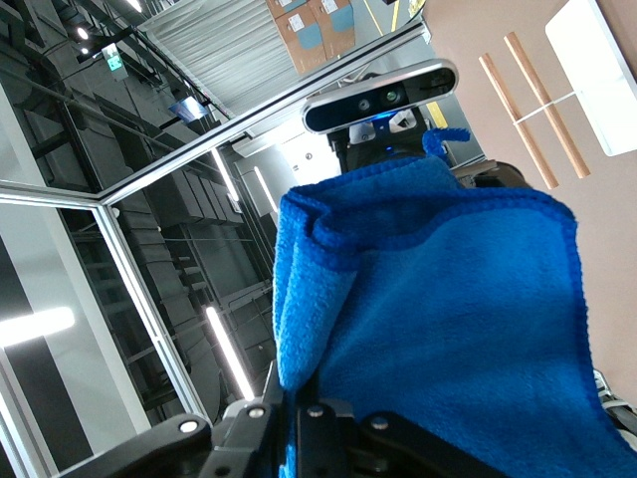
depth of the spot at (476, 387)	150 millimetres.
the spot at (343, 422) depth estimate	119 millimetres.
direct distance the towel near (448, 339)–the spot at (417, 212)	52 millimetres.
